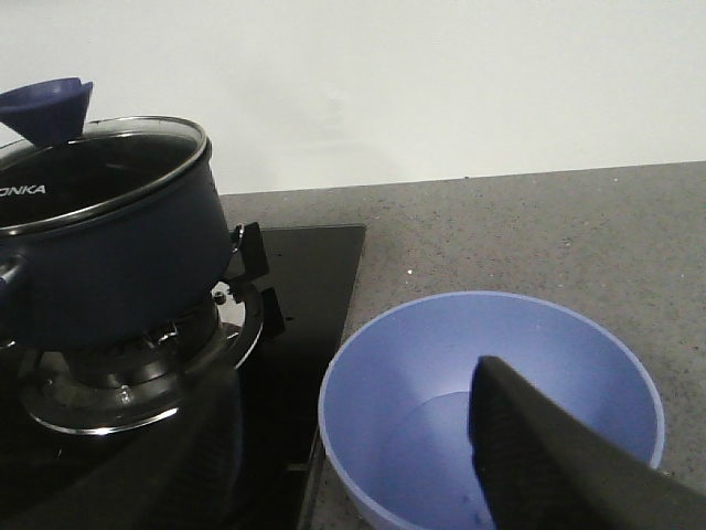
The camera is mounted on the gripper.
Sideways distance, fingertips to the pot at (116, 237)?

Roughly 5.1 in to the left for the pot at (116, 237).

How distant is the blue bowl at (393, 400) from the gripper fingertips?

The blue bowl at (393, 400) is 8.1 in away.

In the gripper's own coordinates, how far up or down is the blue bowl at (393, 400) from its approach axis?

The TCP, moving up or down in the tool frame to center on the blue bowl at (393, 400), needs to go 4.7 in down.

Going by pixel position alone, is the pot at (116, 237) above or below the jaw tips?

The pot at (116, 237) appears above the jaw tips in the photo.

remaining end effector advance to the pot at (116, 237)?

It's 7.2 in.

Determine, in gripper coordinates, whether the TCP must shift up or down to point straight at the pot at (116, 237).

For pointing at the pot at (116, 237), the required vertical shift in gripper coordinates is down.

